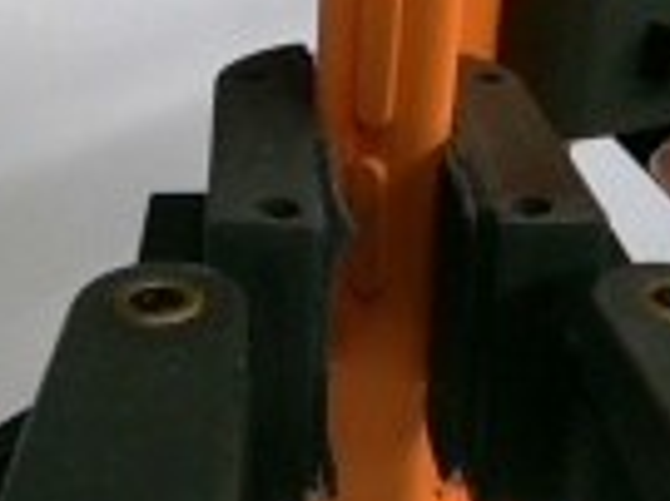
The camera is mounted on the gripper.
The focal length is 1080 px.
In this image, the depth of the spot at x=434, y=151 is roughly 0.093 m.
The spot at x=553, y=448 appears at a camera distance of 0.086 m.
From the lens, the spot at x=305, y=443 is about 0.083 m away.
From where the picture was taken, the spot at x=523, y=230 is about 0.080 m away.
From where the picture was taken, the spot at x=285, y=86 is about 0.101 m away.
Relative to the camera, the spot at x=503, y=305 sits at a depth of 0.082 m.
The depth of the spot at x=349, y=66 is 0.090 m.
